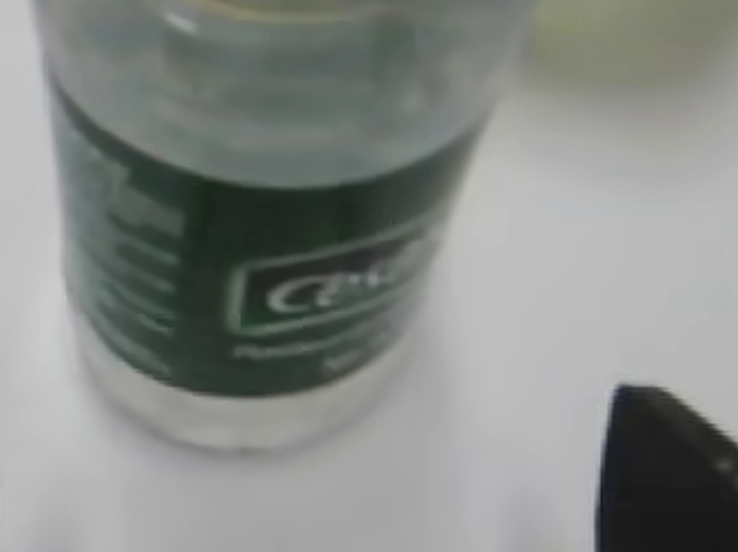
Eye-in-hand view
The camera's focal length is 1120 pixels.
(1) how much to move the arm left or right and up or down so it lines up with the bottle
Roughly is fine. Write numbers in words.
Solution: zero inches to the left / two inches up
(2) What's the camera depth reading for the bottle? Roughly is fine. Write numbers in words.
Solution: four inches
